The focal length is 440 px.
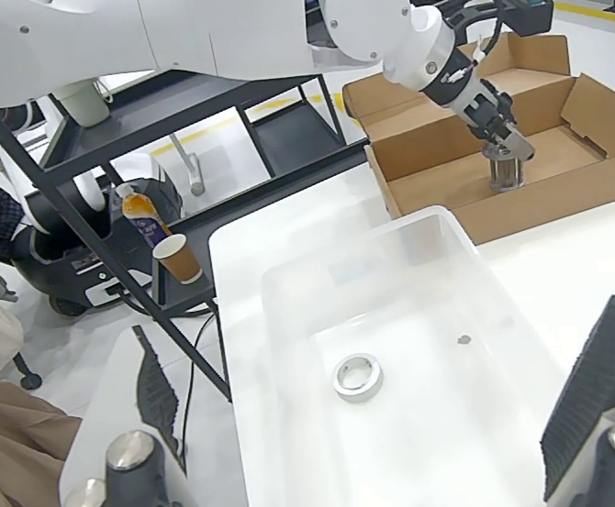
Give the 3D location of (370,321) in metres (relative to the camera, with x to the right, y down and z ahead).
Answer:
(0.064, 0.075, 0.467)

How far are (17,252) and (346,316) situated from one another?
50.00 inches

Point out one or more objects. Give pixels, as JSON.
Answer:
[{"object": "clear plastic tray", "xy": [414, 446]}, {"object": "paper cup", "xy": [183, 257]}, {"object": "white ring", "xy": [359, 379]}, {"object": "black rack", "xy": [274, 118]}]

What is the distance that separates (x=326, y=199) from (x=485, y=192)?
24.3 centimetres

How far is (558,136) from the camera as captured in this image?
0.592 meters

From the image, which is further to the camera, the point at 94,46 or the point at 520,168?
the point at 520,168

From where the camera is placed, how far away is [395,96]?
813 millimetres

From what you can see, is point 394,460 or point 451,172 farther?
point 451,172

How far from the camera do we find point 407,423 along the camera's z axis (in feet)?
1.194

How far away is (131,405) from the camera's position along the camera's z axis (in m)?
0.091

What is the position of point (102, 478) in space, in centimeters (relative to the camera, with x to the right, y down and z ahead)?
(-3.5, 3.9, 8.0)

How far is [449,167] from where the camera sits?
638 millimetres

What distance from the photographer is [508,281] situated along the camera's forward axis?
1.407 feet

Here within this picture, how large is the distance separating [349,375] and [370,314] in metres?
0.077

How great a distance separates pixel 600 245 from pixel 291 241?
0.395 m

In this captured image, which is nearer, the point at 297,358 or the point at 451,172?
the point at 297,358

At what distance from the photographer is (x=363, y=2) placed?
365 mm

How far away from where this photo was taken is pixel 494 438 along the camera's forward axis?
32.1 centimetres
